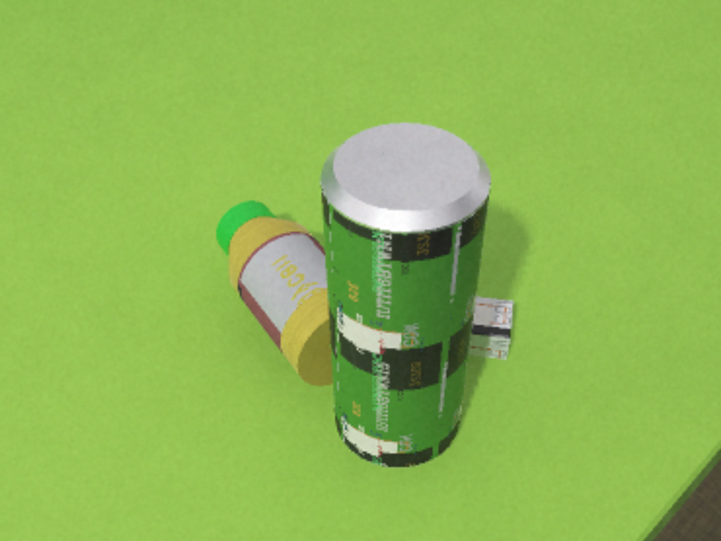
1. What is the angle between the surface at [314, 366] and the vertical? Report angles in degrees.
0
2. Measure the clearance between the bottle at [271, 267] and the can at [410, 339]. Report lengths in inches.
0.2
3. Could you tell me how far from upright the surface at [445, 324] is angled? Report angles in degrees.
0
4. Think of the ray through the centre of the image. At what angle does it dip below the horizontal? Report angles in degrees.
43
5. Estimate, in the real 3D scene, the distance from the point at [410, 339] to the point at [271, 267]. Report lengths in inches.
4.1
